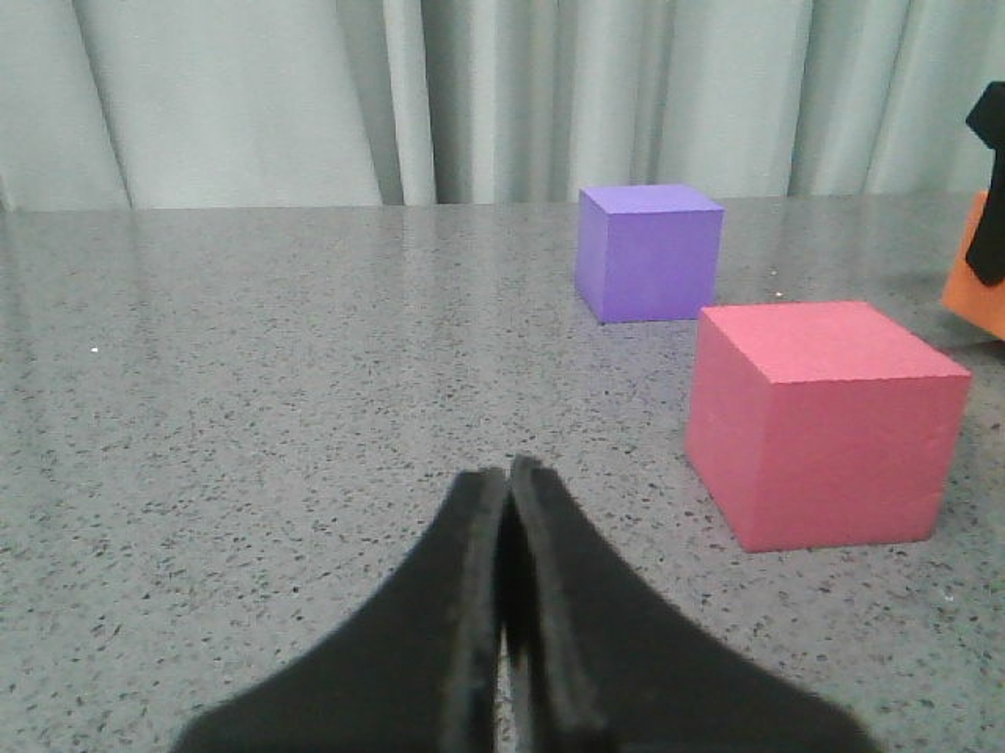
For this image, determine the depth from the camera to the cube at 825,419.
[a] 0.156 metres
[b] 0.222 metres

[b] 0.222 metres

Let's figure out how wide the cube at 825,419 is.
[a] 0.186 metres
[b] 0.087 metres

[b] 0.087 metres

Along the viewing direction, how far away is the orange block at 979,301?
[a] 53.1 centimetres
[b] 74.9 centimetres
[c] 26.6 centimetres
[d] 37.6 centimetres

[d] 37.6 centimetres

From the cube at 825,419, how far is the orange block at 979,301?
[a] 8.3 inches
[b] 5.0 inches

[a] 8.3 inches

